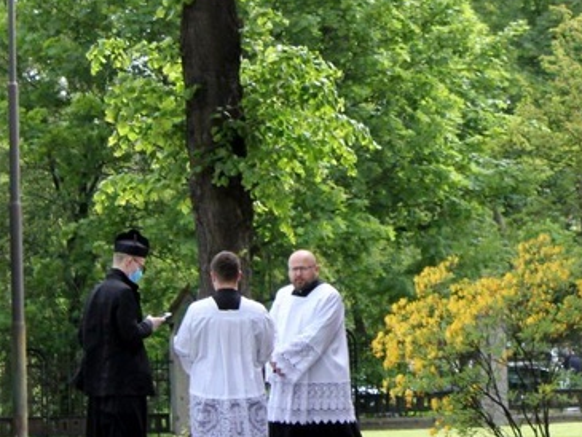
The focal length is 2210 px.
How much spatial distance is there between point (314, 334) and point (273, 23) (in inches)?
817

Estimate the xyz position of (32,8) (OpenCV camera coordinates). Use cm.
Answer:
(-467, -379, 4018)

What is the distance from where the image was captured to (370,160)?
39.8 m

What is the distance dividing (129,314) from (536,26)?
35.5 m

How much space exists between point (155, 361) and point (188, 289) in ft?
8.39

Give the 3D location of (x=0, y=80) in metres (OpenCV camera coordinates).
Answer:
(-5.60, -2.67, 42.95)

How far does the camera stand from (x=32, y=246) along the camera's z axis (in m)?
43.1

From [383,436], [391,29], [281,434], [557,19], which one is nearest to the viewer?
[281,434]

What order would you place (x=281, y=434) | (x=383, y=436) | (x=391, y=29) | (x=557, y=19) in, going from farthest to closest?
(x=557, y=19) → (x=391, y=29) → (x=383, y=436) → (x=281, y=434)

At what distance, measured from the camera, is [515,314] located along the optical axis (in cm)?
1916

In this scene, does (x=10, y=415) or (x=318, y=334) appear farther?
(x=10, y=415)

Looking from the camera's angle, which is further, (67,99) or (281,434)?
(67,99)

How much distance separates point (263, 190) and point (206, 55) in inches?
56.8

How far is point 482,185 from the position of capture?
41.4 m

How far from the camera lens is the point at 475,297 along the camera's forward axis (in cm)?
1905

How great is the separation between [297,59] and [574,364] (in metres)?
29.7

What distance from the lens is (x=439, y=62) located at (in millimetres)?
40348

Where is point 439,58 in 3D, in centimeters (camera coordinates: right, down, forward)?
(271, -294, 4032)

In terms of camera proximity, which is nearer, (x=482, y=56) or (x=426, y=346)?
(x=426, y=346)

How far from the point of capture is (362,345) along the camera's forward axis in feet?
136

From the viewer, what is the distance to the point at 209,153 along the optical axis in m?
21.4

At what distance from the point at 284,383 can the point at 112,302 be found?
1.42 metres

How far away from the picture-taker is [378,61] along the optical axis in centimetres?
3850
